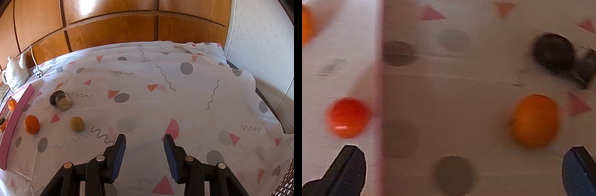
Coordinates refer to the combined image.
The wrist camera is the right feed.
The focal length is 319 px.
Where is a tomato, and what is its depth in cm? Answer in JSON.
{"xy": [348, 116], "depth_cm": 19.9}
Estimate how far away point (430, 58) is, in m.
0.278
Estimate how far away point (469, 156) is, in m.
0.220
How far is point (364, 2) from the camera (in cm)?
30.9
